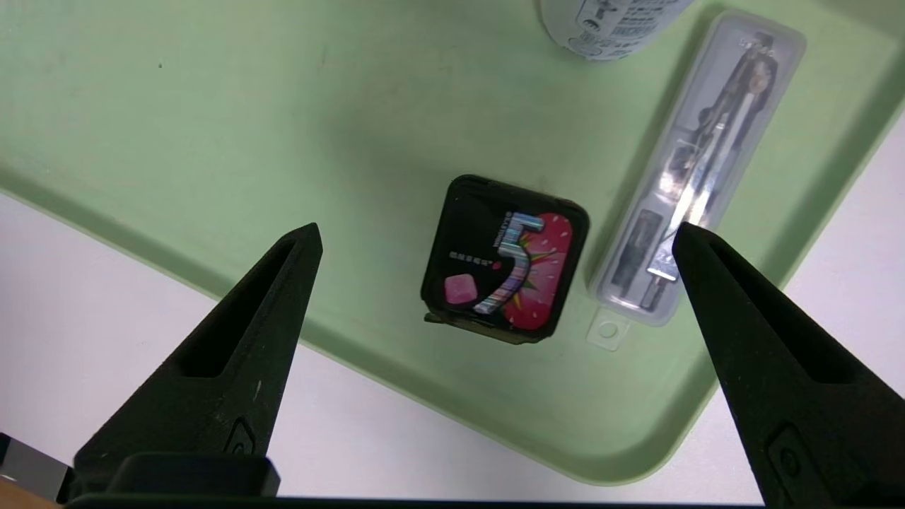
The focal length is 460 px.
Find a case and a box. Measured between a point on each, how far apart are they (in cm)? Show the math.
Case: pixel (696, 165), depth: about 18.3 cm
Box: pixel (505, 258), depth: about 12.9 cm
Difference in the image plane: about 9.0 cm
Depth difference = 18.3 - 12.9 = 5.4 cm
Straight-line distance = sqrt(difference in the image plane^2 + depth difference^2) = sqrt(9.0^2 + 5.4^2) = 10.5 cm
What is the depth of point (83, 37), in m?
0.21
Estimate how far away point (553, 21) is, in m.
0.17
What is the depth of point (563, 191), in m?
0.20
